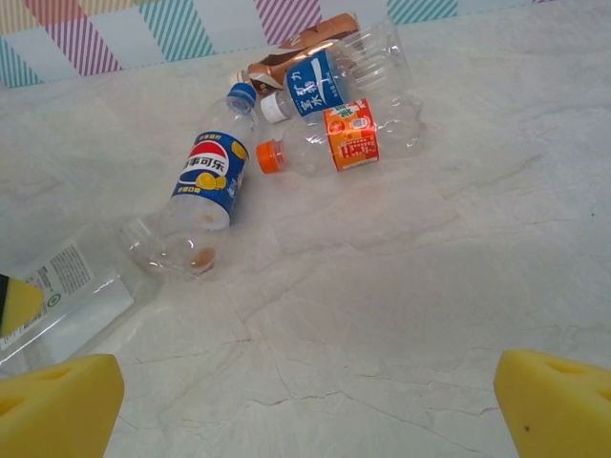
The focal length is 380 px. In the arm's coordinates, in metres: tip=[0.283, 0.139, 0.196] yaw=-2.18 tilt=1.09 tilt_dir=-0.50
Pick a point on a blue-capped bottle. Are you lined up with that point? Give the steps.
Blue-capped bottle: at (181, 238)
Where the gripper would land, going straight down: (370, 448)
Gap right in the image ≈ -0.148 m
Gap up in the image ≈ 0.167 m
Image right, in the arm's axes = (cos(yaw), sin(yaw)) = (cos(-2.18), sin(-2.18)) = (-0.572, -0.820)
Image up, in the arm's axes = (-sin(yaw), cos(yaw)) = (0.820, -0.572)
Move = gap right * image right + gap up * image up = -0.148 * (-0.572, -0.820) + 0.167 * (0.820, -0.572) = (0.222, 0.026) m
Target = tip + move = (0.283, 0.139) + (0.222, 0.026) = (0.505, 0.165) m
Distance to move = sqrt(0.222^2 + 0.026^2) = 0.224 m
Lined up (within 0.02 m)? 0.224 >= 0.02, so no
